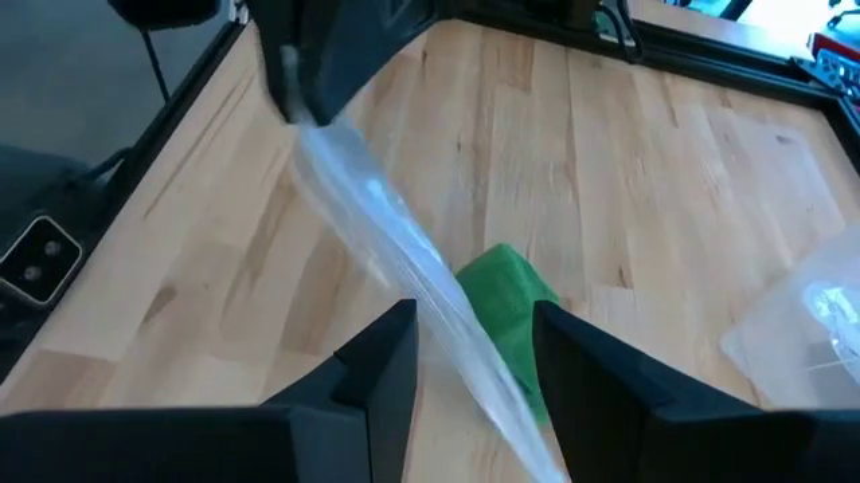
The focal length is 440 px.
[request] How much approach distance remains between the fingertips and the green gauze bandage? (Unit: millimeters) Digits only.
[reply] 171
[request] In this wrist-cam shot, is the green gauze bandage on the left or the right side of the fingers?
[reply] right
